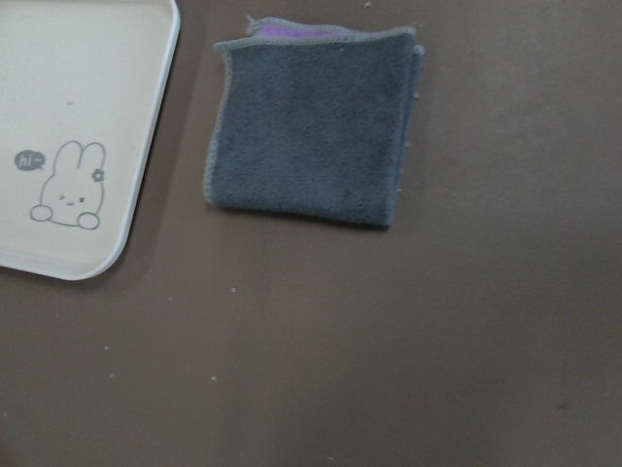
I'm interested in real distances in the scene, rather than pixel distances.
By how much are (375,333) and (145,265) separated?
16.1 centimetres

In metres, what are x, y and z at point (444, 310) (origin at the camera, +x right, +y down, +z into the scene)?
(0.077, 0.046, 0.260)

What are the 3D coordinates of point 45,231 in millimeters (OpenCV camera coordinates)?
(-195, -1, 328)

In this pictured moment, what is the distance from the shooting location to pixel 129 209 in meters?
0.31

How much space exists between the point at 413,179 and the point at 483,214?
46 millimetres

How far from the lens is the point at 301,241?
0.939ft

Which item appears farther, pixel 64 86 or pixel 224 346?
pixel 64 86

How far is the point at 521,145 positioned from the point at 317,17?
16.2 cm

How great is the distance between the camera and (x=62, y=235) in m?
0.32

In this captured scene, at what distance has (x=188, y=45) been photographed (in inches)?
13.07

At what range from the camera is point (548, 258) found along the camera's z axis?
0.25 metres

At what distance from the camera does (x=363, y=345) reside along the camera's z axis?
0.27 metres

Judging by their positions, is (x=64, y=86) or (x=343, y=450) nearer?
(x=343, y=450)

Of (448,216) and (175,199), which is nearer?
(448,216)

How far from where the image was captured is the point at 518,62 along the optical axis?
276 mm

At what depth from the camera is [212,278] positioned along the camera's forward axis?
295 mm

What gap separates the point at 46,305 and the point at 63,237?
4.9 cm

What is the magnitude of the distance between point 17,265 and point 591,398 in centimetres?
37.6

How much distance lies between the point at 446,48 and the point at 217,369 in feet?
0.82

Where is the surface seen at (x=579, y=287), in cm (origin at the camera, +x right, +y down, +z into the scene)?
(14.7, 3.1, 24.7)

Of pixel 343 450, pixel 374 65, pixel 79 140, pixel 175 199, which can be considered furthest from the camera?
pixel 79 140

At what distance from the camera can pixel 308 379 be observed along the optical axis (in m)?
0.27

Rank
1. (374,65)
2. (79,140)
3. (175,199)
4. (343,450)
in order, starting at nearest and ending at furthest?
(343,450), (374,65), (175,199), (79,140)
